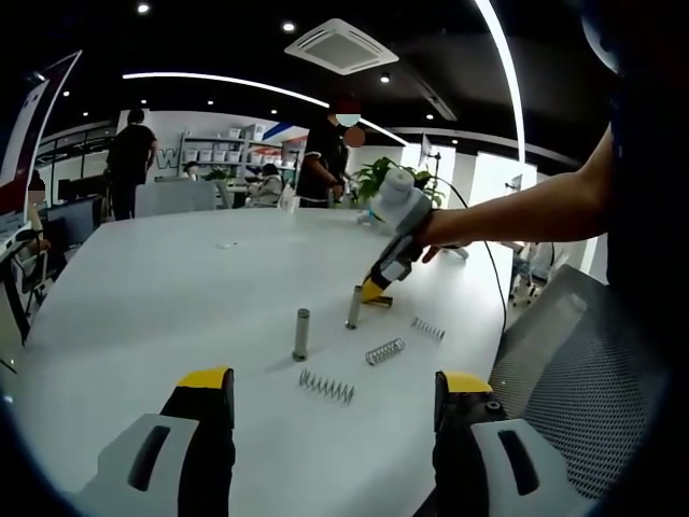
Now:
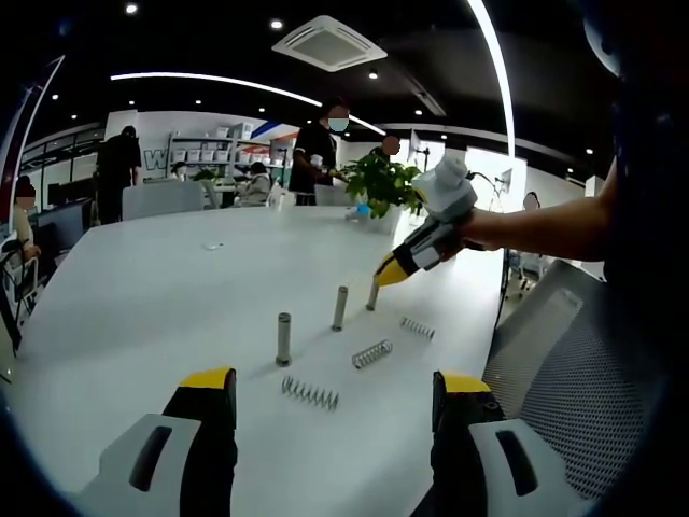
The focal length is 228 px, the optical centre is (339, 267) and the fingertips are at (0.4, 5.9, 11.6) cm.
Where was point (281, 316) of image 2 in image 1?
[300, 311]
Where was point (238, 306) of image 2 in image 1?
[254, 303]
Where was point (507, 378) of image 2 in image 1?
[513, 379]
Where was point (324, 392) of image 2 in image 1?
[340, 385]
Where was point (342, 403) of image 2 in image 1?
[356, 398]
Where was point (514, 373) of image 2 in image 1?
[520, 374]
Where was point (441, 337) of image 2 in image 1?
[451, 338]
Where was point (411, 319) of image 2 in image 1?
[422, 320]
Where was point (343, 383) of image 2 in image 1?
[358, 379]
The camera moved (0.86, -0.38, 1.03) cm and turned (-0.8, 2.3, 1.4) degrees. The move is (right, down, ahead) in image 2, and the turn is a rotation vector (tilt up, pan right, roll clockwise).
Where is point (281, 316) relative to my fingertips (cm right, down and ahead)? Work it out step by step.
Same point in image 1: (300, 311)
Lens distortion: too large to triangulate
Estimated depth ≈ 20.0 cm
Right of the camera ≈ -5.3 cm
Down from the camera ≈ 4.4 cm
Offset = (right, down, depth) - fingertips = (-5.3, 4.4, 20.0) - (0.4, 5.9, 11.6) = (-5.7, -1.5, 8.4) cm
Between the fingers? no
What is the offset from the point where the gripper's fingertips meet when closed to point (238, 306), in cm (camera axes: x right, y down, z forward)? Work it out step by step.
Same point in image 1: (254, 303)
Lens distortion: small
With the camera's turn undone = (254, 303) rotated by (0.8, -2.3, -1.4) degrees = (244, 302)
Disparity in x = 244 - 238 = 6 px, too small to triangulate
Estimated depth ≈ 29.7 cm
Right of the camera ≈ -14.3 cm
Down from the camera ≈ 5.4 cm
Offset = (right, down, depth) - fingertips = (-14.3, 5.4, 29.7) - (0.4, 5.9, 11.6) = (-14.7, -0.5, 18.1) cm
Between the fingers? no
